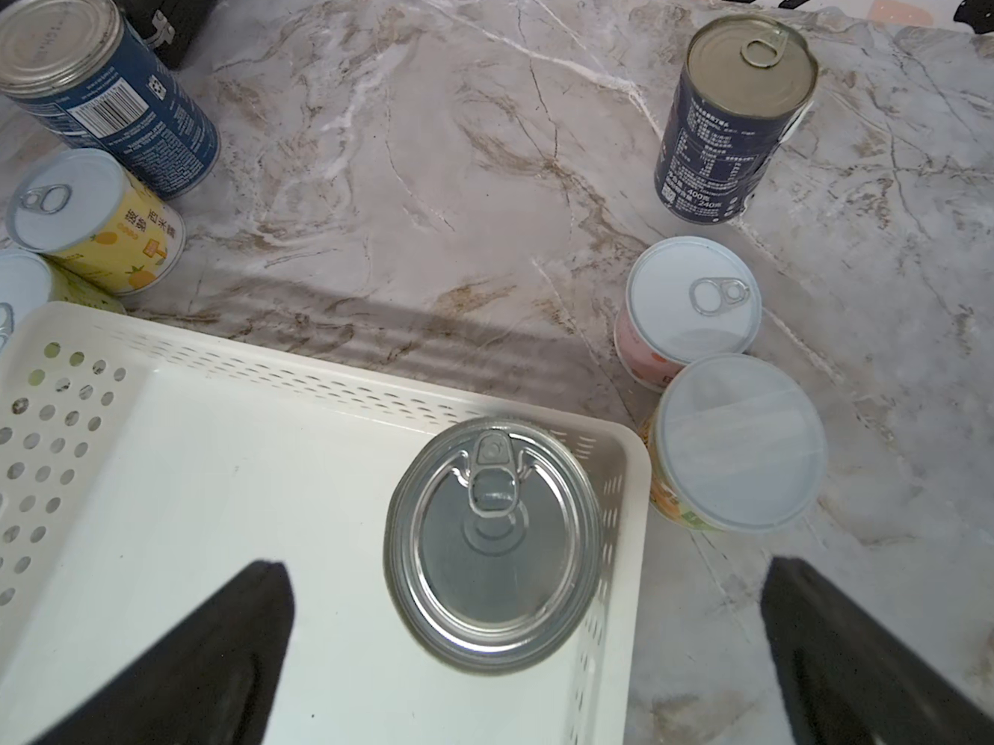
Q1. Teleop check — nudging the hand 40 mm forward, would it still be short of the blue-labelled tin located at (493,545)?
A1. yes

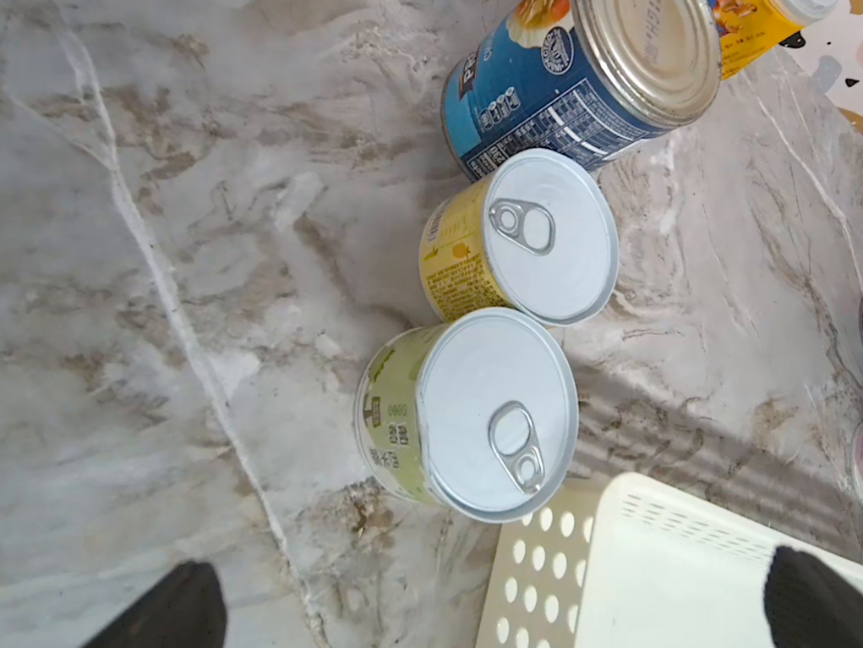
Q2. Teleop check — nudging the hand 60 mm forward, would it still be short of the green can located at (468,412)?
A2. yes

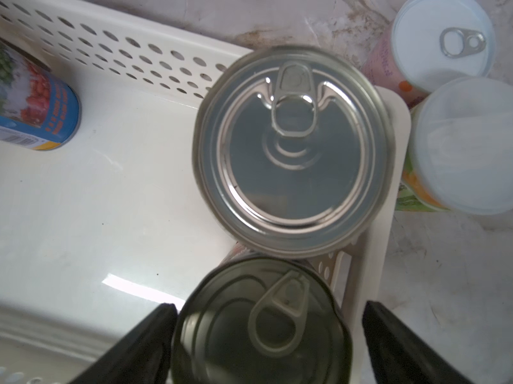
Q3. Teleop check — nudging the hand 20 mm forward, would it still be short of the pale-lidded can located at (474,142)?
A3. yes

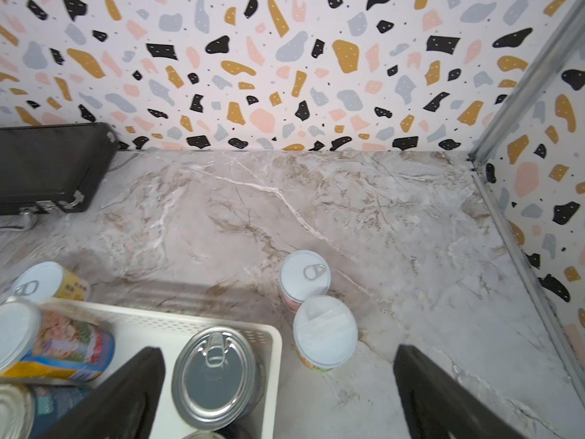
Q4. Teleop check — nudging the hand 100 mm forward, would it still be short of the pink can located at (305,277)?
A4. yes

